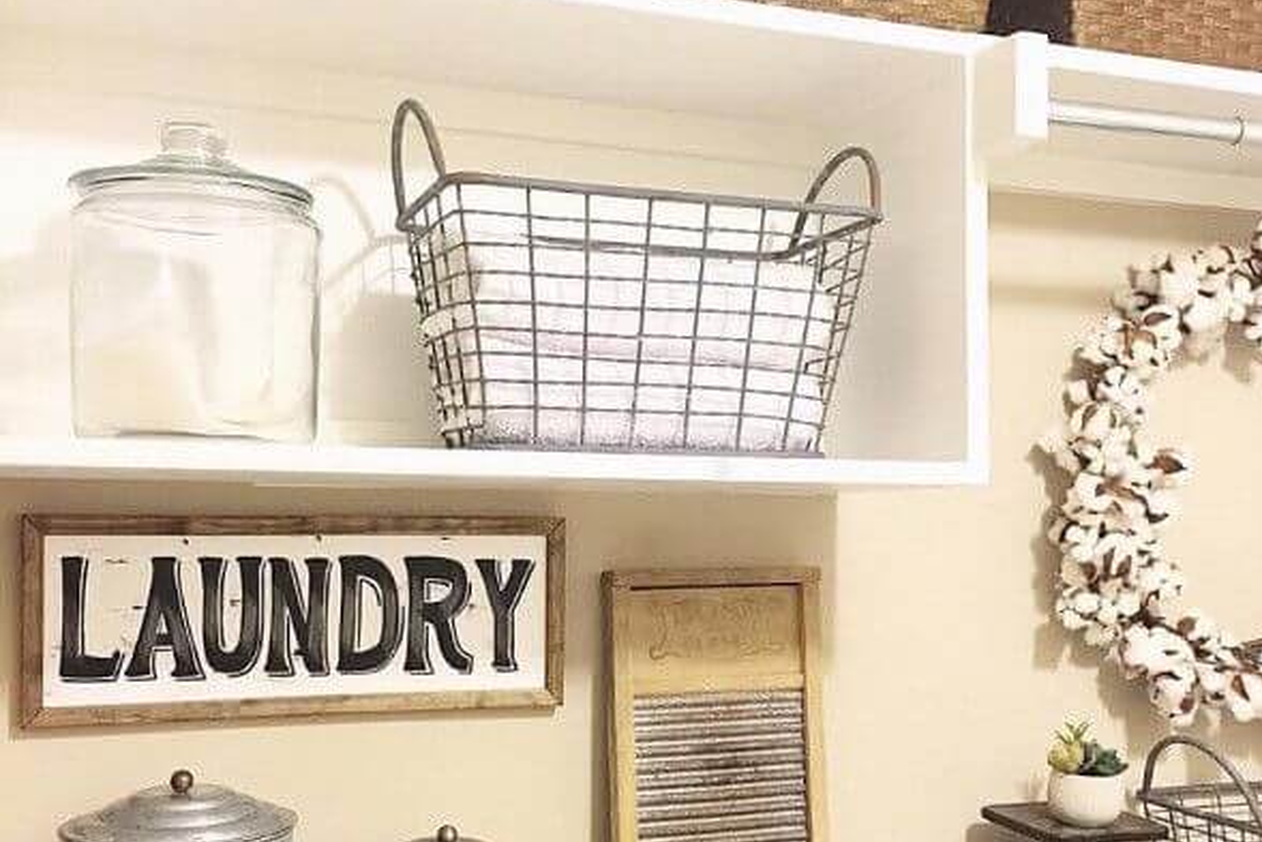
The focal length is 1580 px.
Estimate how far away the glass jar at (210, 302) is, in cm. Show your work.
Edge pixels: (194, 123), (194, 437)
Actual size ~ 24.5 cm
Apparent size = 437 - 123 = 314 px
Distance from the camera = focal length * actual size / apparent size = 1580 * 24.5 / 314 = 123.3 cm
